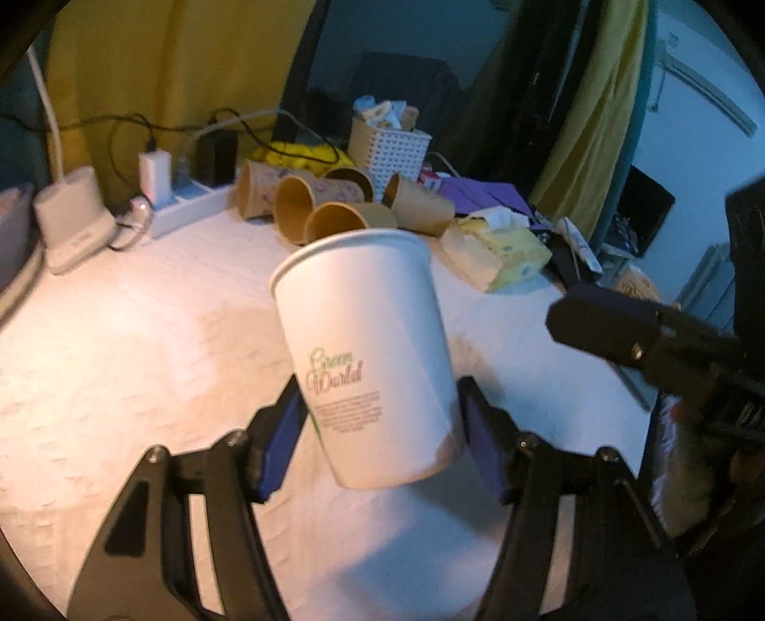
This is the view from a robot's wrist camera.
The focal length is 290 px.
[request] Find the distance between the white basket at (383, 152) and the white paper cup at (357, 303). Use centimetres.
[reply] 36.4 centimetres
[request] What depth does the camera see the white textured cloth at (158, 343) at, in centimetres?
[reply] 16.8 centimetres
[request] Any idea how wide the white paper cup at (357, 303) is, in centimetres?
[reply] 5.5 centimetres
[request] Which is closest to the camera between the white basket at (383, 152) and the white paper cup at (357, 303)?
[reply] the white paper cup
